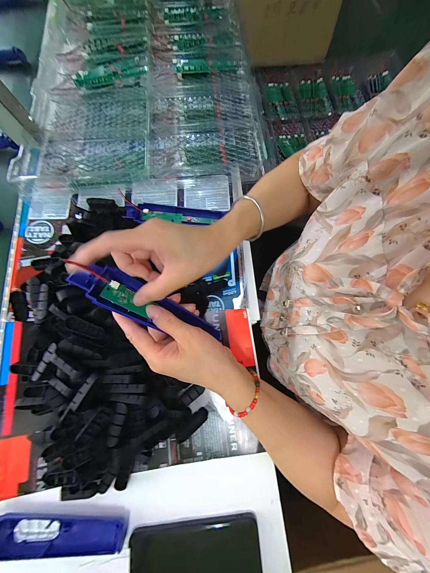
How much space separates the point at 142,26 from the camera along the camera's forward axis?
19.06 inches

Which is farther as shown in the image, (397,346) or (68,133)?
(68,133)

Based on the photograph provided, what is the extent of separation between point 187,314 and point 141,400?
11.6cm

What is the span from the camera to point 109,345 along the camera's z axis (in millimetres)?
287

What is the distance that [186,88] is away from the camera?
43.0cm

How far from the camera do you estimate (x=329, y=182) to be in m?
0.256

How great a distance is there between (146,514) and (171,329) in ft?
0.861

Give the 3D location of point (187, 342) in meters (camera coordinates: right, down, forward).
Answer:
(-0.028, 0.057, 0.231)

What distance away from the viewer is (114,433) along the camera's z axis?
271 mm

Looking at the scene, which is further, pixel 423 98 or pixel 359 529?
pixel 359 529

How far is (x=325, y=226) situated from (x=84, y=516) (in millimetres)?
461

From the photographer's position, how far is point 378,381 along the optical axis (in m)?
0.176

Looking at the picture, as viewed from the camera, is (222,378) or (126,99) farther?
(126,99)

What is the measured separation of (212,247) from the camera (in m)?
0.229

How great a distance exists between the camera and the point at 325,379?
0.213 metres

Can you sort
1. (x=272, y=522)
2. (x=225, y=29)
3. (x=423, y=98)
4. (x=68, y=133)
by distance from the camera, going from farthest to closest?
(x=225, y=29) → (x=68, y=133) → (x=272, y=522) → (x=423, y=98)

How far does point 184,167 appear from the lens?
38.9cm

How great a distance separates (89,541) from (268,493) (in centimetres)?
22.6

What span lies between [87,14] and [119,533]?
1.041 m

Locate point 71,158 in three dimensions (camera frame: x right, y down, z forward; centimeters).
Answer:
(-26.7, -24.1, 40.1)

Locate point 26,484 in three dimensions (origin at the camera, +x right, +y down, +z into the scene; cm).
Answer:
(-24.3, 25.5, 31.3)

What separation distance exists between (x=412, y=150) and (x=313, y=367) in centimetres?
21.0

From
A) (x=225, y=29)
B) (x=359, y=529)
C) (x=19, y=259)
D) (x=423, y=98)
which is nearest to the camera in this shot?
(x=423, y=98)
